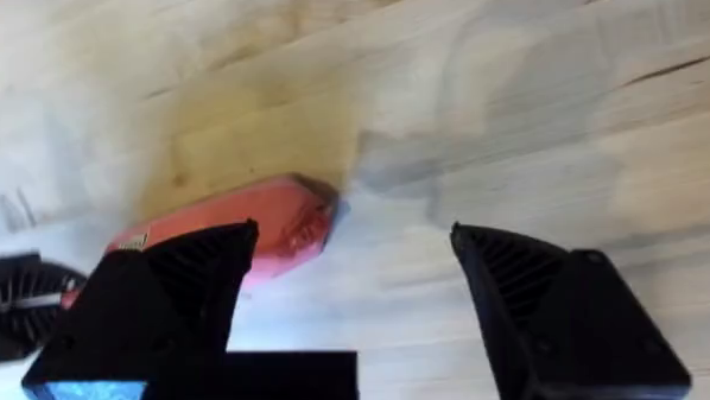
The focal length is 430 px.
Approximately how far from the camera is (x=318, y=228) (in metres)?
0.34

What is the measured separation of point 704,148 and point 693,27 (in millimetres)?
82

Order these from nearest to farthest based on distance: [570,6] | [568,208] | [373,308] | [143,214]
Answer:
[570,6]
[568,208]
[373,308]
[143,214]

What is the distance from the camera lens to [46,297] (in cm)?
34.8

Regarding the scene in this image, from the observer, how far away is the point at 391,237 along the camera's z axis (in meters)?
0.37

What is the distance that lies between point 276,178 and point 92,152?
0.21m

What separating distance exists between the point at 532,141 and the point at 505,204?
53mm

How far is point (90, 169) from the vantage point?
435 millimetres

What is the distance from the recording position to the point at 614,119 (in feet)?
1.01

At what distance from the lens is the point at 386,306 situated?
391 mm

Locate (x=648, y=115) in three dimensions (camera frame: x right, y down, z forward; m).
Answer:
(0.206, -0.059, 0.304)

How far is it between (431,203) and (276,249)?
0.13 m

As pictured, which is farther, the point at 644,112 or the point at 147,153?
the point at 147,153

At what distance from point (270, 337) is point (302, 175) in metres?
0.17

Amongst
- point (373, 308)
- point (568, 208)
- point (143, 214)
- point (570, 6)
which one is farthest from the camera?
point (143, 214)

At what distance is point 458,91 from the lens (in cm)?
33.1

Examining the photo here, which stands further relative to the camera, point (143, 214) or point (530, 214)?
point (143, 214)

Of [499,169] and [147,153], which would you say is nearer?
[499,169]

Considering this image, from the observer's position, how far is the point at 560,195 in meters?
0.33

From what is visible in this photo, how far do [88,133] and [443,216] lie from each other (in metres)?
0.35

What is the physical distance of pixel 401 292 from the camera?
38.4 cm

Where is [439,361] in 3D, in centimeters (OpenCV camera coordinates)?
(7.6, 14.5, 39.1)

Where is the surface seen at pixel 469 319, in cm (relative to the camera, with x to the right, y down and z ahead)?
(9.8, 10.3, 37.5)
